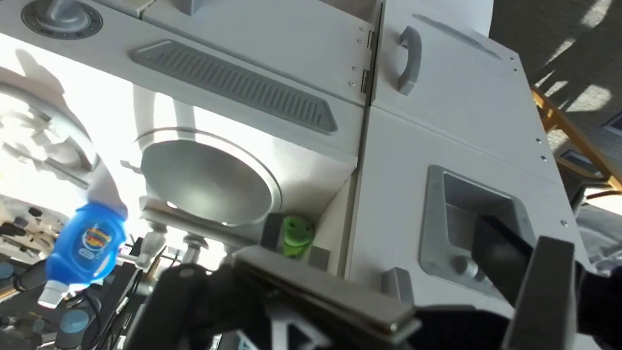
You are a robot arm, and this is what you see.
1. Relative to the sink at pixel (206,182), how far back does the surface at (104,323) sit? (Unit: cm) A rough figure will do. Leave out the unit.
127
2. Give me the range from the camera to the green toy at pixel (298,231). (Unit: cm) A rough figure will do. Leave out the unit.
39
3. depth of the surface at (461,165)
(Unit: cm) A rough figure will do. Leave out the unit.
37
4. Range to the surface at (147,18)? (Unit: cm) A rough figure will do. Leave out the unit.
35
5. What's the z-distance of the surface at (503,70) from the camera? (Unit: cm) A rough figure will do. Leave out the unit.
54
